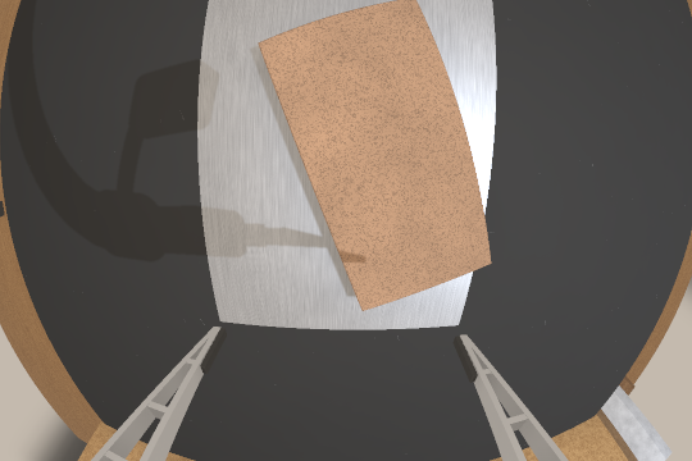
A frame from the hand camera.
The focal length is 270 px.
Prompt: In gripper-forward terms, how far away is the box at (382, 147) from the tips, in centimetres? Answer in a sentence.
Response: Only counting the approach direction, the box is forward of the fingertip plane by 7.6 cm.

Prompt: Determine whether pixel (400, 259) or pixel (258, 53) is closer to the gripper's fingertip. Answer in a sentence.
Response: Of the two candidates, pixel (400, 259) and pixel (258, 53), the one nearest the TCP is pixel (400, 259).

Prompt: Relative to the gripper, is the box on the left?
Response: No.

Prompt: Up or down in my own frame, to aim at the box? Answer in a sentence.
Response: To face the box head-on, the arm should shift in its camera frame up.

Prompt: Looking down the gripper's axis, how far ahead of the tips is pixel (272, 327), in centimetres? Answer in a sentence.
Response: Looking down the gripper's axis, the fingertips are behind pixel (272, 327) by 8.9 cm.

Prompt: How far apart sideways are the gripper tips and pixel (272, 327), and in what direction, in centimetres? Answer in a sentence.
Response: Measured left/right from the fingertips, pixel (272, 327) sits 6.1 cm to the left.

